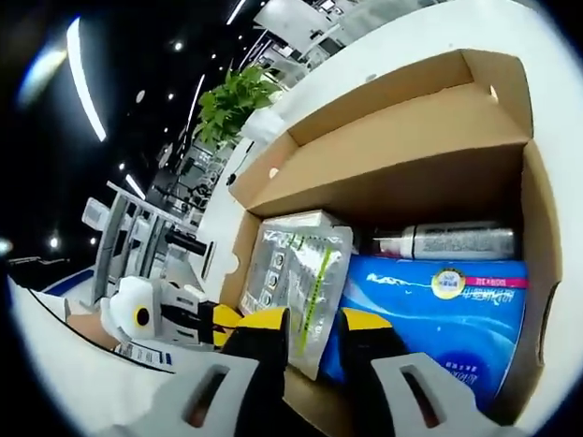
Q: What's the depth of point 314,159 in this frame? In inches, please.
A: 8.5 in
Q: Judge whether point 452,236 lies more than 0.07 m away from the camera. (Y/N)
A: Y
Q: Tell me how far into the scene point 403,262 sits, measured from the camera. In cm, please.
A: 10.5 cm
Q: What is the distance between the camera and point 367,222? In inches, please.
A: 6.6 in
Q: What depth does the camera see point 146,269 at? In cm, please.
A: 191.2 cm
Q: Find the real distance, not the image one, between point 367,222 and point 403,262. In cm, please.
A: 6.8 cm
